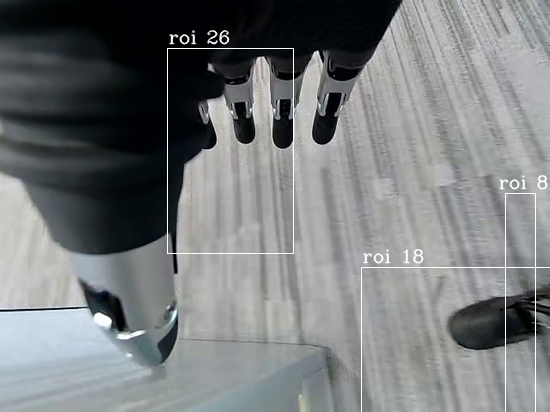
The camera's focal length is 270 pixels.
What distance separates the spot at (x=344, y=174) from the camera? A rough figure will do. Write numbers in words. Fifty-eight centimetres.
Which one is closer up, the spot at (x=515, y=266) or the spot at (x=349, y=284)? The spot at (x=515, y=266).
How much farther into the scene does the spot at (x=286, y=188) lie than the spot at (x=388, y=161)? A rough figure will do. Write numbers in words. Eleven centimetres.
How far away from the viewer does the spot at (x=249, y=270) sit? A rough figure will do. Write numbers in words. Sixty-six centimetres.
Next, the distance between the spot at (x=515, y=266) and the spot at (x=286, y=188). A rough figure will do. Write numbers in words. Forty-three centimetres.
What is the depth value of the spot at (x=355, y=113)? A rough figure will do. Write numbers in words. Sixty-one centimetres.
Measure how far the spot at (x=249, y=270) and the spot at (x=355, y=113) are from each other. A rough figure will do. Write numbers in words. Forty-three centimetres.
